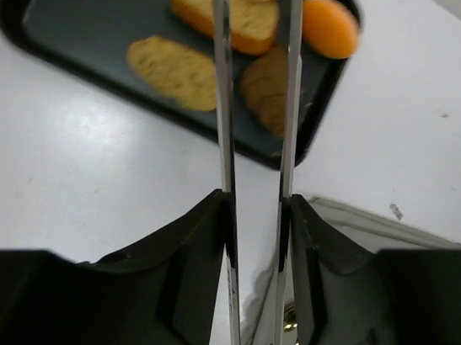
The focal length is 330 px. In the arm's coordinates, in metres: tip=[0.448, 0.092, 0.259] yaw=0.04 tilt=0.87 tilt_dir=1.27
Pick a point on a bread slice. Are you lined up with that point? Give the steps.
Bread slice: at (180, 73)
Spot straight below the gripper: (185, 160)
Error right in the picture ≈ -0.008 m
Error up in the picture ≈ 0.091 m
Picture right, in the arm's axes = (cos(yaw), sin(yaw)) = (cos(0.04), sin(0.04)) = (0.999, 0.040)
Picture up, in the arm's axes = (-sin(yaw), cos(yaw)) = (-0.040, 0.999)
Move = error right * picture right + error up * picture up = -0.008 * (0.999, 0.040) + 0.091 * (-0.040, 0.999) = (-0.012, 0.091) m
New position = tip + move = (0.448, 0.092) + (-0.012, 0.091) = (0.436, 0.183) m
Length of the move = sqrt((-0.012)^2 + 0.091^2) = 0.092 m
Lined up (within 0.02 m)? 0.092 >= 0.02, so no
